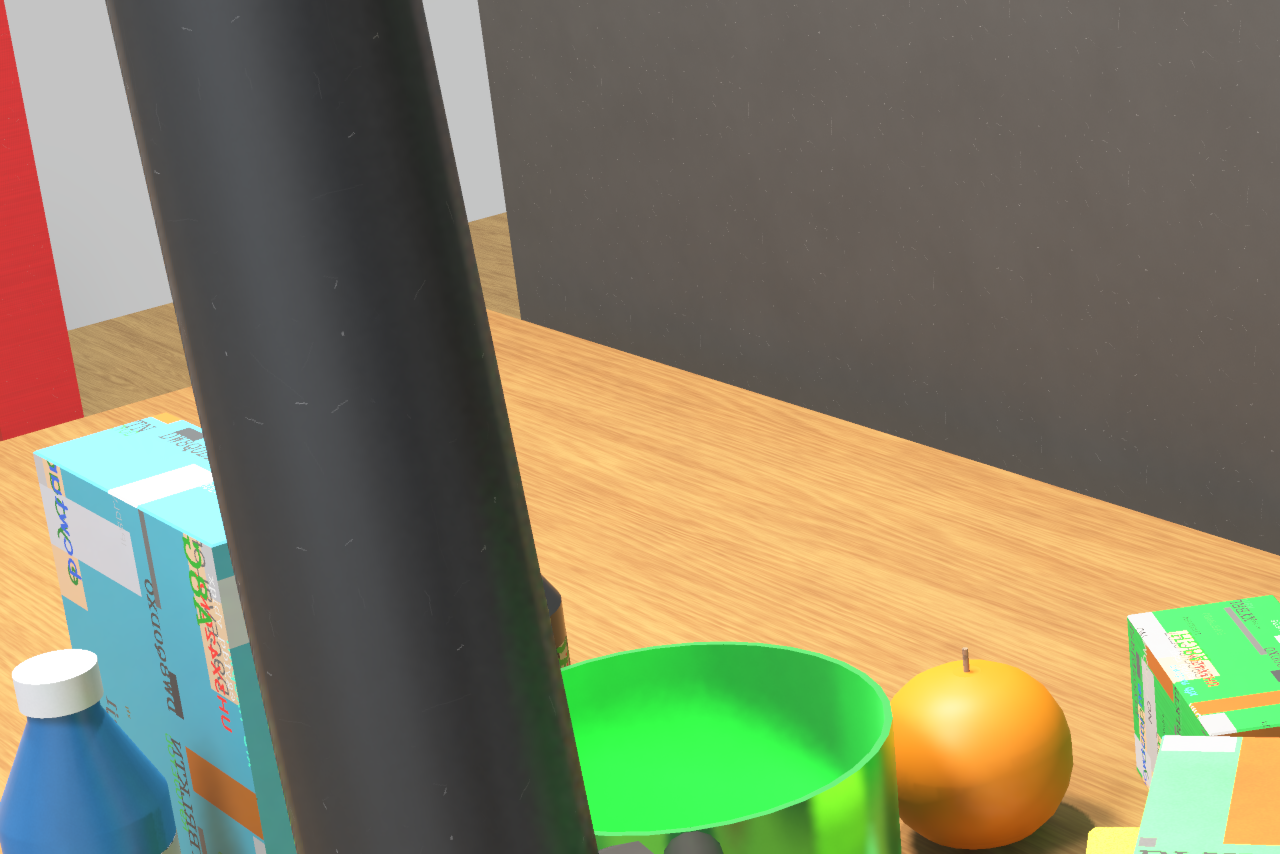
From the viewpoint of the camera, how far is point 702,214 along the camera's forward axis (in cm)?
179.6

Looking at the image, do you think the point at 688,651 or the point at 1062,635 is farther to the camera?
the point at 1062,635

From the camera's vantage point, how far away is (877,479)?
1.535 meters

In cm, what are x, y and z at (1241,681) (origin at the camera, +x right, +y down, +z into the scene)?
(23.8, 10.1, 105.0)

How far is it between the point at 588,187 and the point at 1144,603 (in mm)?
705

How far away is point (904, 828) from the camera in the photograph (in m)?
1.124

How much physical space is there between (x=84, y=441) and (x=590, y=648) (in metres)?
0.355

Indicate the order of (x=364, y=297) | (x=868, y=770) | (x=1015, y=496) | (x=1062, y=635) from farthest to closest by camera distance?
(x=1015, y=496) > (x=1062, y=635) > (x=868, y=770) > (x=364, y=297)

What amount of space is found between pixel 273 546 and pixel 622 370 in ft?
3.957

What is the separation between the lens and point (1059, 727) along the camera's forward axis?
107.8 centimetres

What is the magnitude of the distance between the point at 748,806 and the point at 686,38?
2.513 feet

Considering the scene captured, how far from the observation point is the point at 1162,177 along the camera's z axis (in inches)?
55.90

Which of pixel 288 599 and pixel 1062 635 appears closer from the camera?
pixel 288 599

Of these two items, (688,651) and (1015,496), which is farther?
(1015,496)

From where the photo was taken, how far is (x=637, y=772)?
3.639ft

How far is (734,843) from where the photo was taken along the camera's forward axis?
0.941 meters

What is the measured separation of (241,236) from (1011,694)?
567 mm

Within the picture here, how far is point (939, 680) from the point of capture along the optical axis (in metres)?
1.085

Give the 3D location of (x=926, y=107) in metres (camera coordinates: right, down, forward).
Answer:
(0.169, -0.189, 1.568)

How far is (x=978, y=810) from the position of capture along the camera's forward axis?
106.3cm

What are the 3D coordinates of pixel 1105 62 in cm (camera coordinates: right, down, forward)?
(25.1, -19.7, 143.2)

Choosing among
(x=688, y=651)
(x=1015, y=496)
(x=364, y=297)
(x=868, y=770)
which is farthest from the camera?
(x=1015, y=496)

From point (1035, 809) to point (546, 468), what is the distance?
607mm
